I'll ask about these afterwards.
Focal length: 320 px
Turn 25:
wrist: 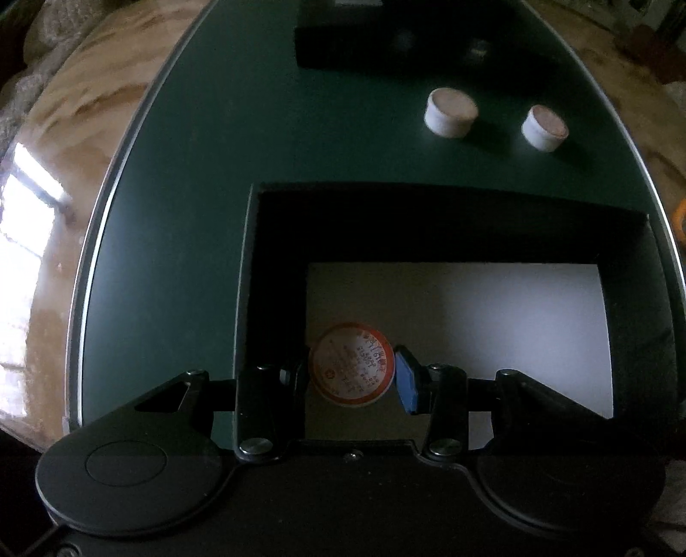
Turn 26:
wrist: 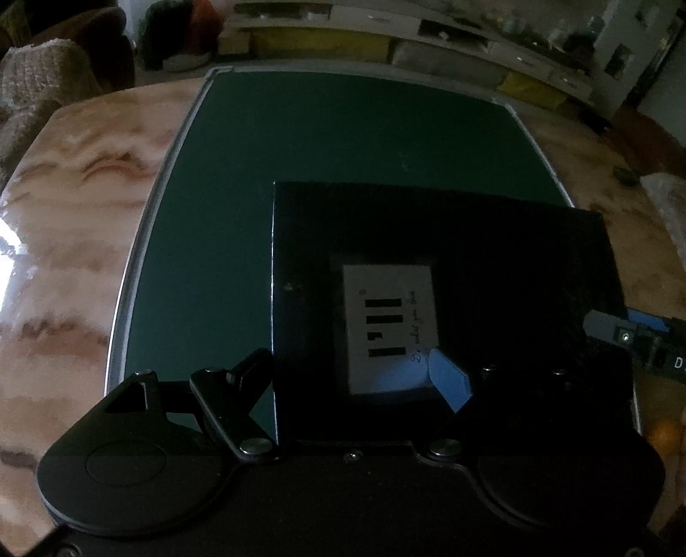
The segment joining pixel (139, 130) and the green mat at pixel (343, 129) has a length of 298 millimeters.
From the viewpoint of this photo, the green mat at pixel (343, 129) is 378 millimeters away.
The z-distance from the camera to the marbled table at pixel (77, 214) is 277 millimeters.
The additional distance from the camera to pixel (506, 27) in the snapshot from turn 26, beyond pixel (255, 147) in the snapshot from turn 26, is 888 millimeters.
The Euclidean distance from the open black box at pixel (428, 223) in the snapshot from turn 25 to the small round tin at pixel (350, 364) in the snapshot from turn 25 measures 84 millimeters.
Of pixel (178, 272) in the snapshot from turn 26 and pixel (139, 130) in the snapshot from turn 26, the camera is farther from pixel (139, 130) in the snapshot from turn 26.
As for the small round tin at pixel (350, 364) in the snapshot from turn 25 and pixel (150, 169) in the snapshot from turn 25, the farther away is pixel (150, 169) in the snapshot from turn 25.
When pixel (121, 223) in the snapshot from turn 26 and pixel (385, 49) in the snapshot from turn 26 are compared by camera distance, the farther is pixel (385, 49) in the snapshot from turn 26.
